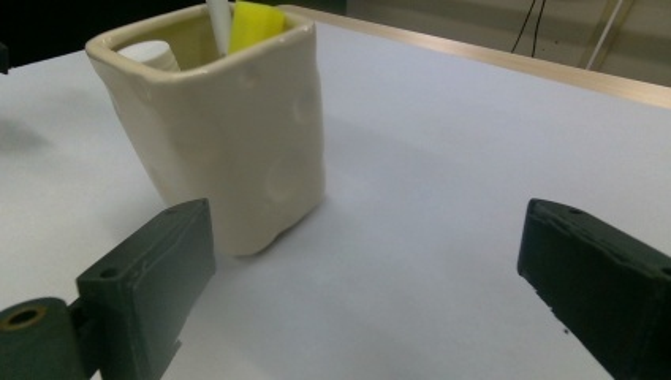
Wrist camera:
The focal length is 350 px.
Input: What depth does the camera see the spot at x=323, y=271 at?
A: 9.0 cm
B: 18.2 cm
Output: B
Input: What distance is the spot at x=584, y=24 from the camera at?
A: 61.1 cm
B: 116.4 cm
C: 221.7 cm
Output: B
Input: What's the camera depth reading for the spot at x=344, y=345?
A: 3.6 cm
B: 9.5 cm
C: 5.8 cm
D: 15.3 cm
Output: D
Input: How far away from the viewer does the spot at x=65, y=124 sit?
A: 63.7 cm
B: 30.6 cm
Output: B
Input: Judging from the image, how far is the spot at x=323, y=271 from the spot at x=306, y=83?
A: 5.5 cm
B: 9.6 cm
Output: B
